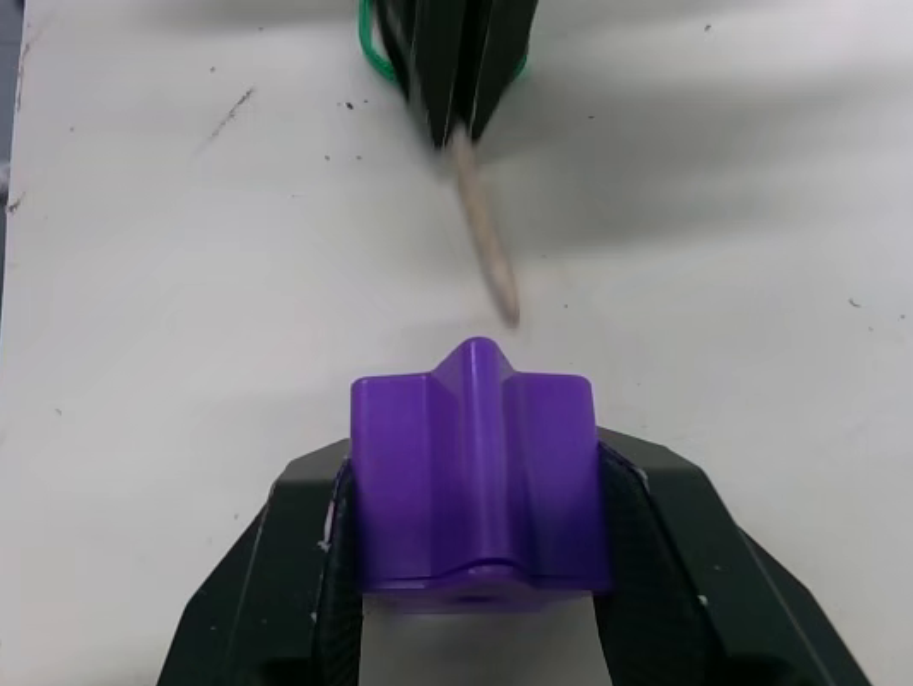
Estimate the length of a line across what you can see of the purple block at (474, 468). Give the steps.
Real span ≈ 3.1 cm
Opposite edges: (355, 477), (597, 460)
Apparent span = √((597 - 355)² + (477 - 460)²) = 243 px
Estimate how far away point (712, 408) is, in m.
0.111
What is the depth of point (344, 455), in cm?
8.7
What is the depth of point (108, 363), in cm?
11.6
